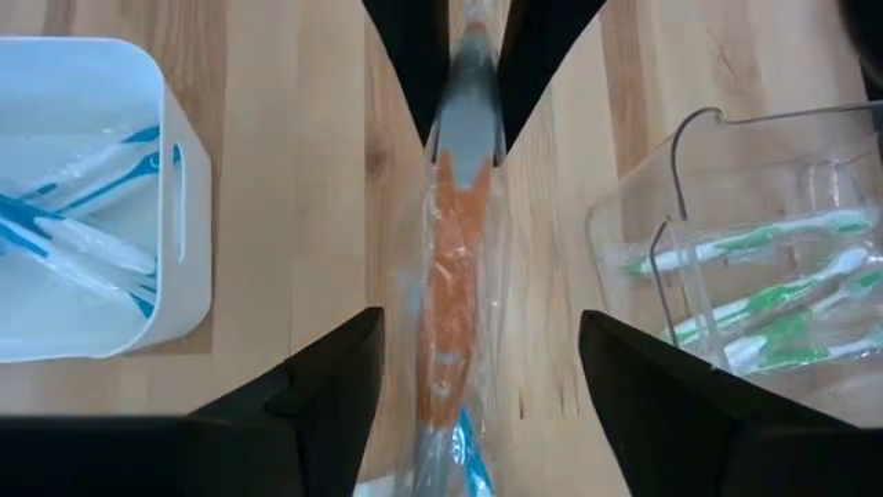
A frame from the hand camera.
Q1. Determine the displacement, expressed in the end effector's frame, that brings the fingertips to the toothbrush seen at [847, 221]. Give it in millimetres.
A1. 293 millimeters to the right / 41 millimeters down / 223 millimeters forward

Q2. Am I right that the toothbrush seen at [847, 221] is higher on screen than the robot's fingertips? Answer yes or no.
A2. yes

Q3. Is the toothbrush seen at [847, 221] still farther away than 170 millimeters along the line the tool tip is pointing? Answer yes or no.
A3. yes

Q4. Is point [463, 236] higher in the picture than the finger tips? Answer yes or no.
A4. yes

